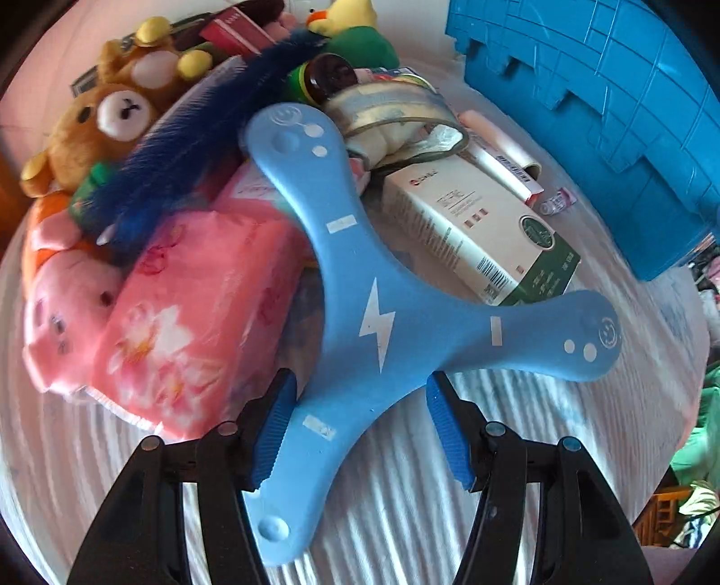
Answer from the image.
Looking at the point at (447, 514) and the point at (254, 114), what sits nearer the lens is the point at (447, 514).
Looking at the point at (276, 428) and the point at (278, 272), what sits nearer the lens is the point at (276, 428).
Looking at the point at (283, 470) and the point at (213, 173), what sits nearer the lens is the point at (283, 470).
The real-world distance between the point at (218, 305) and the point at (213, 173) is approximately 91 millimetres.
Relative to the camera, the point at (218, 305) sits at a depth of 104 millimetres.
